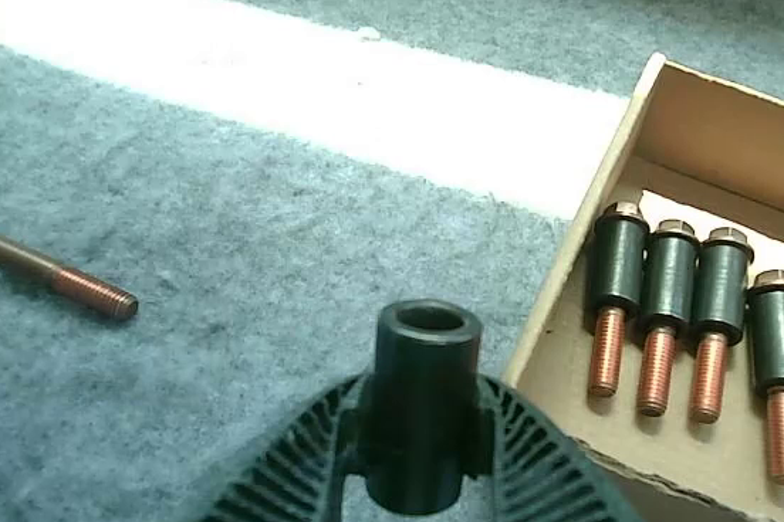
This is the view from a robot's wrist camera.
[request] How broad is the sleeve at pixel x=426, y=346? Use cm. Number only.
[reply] 2.1
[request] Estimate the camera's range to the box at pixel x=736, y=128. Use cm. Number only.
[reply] 24.9
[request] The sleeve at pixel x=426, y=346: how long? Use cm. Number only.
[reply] 4.0
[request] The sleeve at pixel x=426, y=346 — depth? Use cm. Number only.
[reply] 11.1
